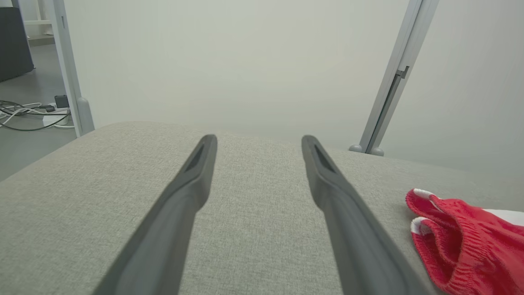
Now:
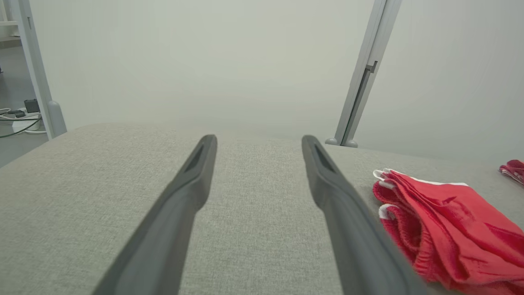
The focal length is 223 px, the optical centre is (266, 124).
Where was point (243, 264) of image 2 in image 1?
[278, 278]
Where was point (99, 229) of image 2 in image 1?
[130, 231]
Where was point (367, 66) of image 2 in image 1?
[398, 71]
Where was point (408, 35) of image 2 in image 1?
[443, 39]
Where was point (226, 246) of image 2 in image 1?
[259, 257]
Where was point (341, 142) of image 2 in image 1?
[366, 149]
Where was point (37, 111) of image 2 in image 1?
[66, 106]
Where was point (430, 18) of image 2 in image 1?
[467, 22]
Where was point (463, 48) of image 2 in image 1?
[503, 54]
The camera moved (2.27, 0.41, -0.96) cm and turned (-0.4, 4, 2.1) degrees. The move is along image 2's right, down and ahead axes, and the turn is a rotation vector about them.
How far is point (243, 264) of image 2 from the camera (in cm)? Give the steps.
Same point in image 1: (278, 278)
Lens distortion: small
Without the rotation = (278, 278) rotated by (0.4, -4, -2.1) degrees = (268, 275)
Shift in x = 268 - 243 = 25 px
Pixels from centre = 268 - 266 = 2 px
Depth = (focal length · move right - pixels from centre · move ahead) / shift = (223 · 2.27 - 2 · (-0.96)) / 25 = (506.21 - (-1.92)) / 25 = 508.13 / 25 = 20.3 cm
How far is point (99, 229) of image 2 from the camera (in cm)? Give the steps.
Same point in image 1: (130, 231)
Lens distortion: too large to triangulate
Depth by eye ≈ 21.8 cm
